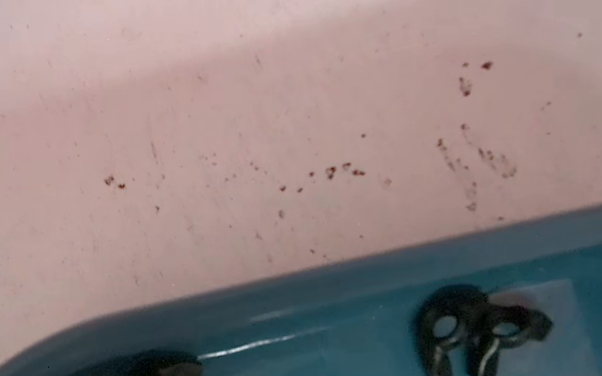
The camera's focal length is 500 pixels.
The surface at 444,137 closer than 84 millimeters to the lens? Answer yes or no. No
Which one is more distant from the lens: the surface at 256,89 or the surface at 105,256? The surface at 256,89, it's more distant.
Give me the depth of the surface at 559,366. (in millimetres) No need to be exact. Estimated at 165 millimeters.
Judge whether the surface at 93,53 lies more than 100 millimeters away from the camera. Answer yes or no. Yes
What is the depth value of the surface at 548,29? (in millimetres) No need to be exact. 185 millimeters or so.
What's the as-the-crow-flies distance from the surface at 256,89 to the surface at 548,29? (in millimetres) No need to be exact. 91 millimeters
In the actual world, the surface at 115,84 is how far from the surface at 559,366? (in millimetres) No need to be exact. 148 millimeters
